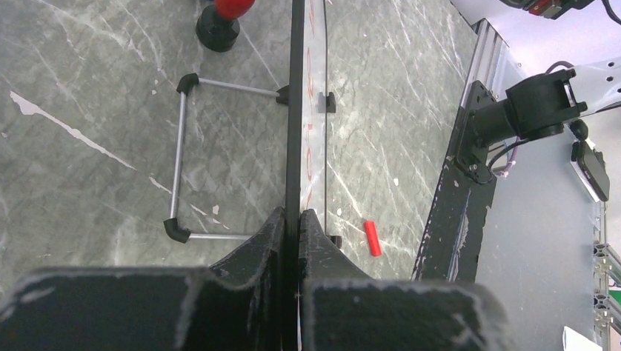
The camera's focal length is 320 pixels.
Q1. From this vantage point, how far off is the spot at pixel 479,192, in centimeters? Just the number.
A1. 51.7

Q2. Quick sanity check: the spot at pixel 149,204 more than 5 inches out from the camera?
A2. Yes.

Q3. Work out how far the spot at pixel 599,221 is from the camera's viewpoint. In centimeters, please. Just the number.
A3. 77.3

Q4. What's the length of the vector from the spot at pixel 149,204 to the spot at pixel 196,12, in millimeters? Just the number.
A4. 202

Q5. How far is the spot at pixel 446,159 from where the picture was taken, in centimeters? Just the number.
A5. 49.3

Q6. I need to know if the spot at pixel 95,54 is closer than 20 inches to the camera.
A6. Yes.

